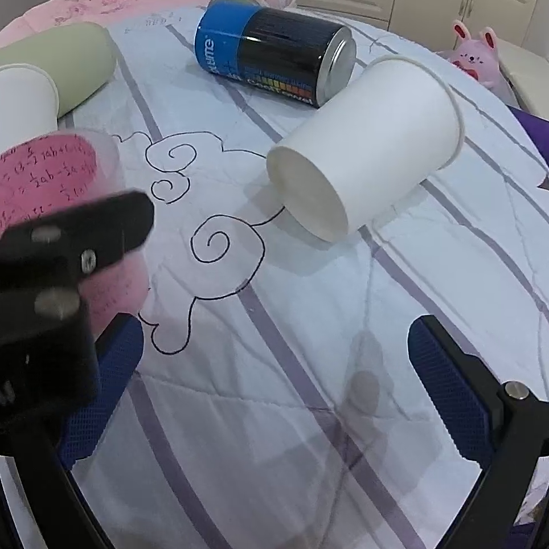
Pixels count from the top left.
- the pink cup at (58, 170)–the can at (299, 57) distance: 16.5 centimeters.
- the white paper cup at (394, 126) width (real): 5.6 centimeters.
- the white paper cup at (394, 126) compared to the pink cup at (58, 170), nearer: The pink cup.
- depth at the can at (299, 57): 21.1 centimeters.
